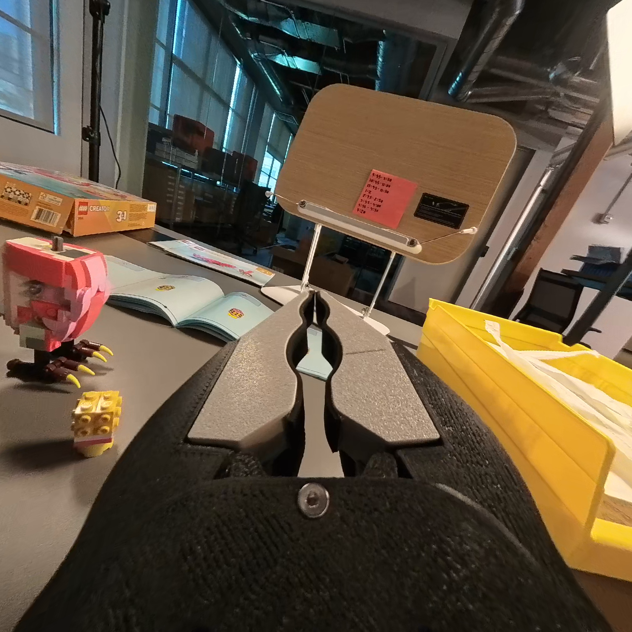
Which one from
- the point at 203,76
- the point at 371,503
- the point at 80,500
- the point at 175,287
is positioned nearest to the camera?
the point at 371,503

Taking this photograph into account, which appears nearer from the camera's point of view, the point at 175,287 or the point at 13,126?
the point at 175,287

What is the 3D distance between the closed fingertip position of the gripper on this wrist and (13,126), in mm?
3679

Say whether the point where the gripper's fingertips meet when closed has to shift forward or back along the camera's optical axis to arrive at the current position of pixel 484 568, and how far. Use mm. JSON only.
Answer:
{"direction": "back", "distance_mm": 111}

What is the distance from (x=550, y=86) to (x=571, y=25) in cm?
39.0

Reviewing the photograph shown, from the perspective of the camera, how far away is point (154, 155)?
3.245 metres

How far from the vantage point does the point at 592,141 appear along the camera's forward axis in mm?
2110

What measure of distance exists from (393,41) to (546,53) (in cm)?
149.0

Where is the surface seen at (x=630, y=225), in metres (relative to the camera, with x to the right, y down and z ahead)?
(4.479, -1.291, 3.776)

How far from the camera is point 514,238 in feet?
11.836

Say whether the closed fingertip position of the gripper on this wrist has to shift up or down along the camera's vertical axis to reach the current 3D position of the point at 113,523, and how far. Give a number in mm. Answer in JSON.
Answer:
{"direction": "down", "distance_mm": 53}

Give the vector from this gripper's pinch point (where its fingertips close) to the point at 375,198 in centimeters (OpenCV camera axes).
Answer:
(9.7, -17.9, 28.1)

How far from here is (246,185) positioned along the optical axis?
3987 millimetres

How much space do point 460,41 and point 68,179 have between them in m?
3.451

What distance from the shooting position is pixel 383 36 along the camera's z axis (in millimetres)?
2863

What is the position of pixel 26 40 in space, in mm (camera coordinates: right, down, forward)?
(-2407, -2287, 2205)

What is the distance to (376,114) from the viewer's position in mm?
440

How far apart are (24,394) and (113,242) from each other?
395mm

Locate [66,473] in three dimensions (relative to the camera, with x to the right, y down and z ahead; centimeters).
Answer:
(-12.8, 8.1, 13.6)

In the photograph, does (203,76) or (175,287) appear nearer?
(175,287)

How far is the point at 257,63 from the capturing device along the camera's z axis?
4172 millimetres

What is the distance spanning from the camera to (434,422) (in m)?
0.068

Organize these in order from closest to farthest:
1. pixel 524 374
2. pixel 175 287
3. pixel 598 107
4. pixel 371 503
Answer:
pixel 371 503 < pixel 524 374 < pixel 175 287 < pixel 598 107

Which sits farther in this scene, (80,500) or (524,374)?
(524,374)

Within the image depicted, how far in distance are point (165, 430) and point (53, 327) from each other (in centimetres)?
16.2

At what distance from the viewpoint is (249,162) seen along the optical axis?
478.8 centimetres

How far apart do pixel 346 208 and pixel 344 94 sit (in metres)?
0.203
